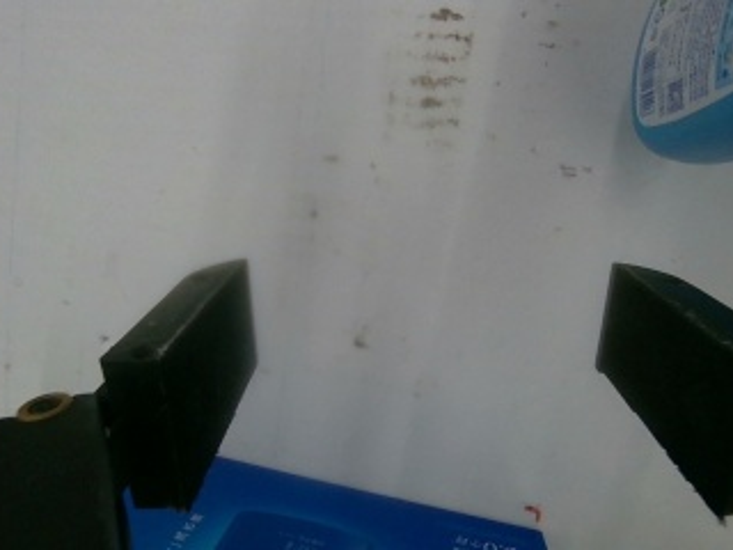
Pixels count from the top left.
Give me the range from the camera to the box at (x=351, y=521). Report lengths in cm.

25.6

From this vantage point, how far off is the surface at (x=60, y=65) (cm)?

28.8

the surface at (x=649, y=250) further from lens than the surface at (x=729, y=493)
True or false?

True

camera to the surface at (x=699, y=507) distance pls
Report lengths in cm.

26.0

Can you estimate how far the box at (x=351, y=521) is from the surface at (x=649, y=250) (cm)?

20.8

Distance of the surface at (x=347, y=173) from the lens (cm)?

27.1

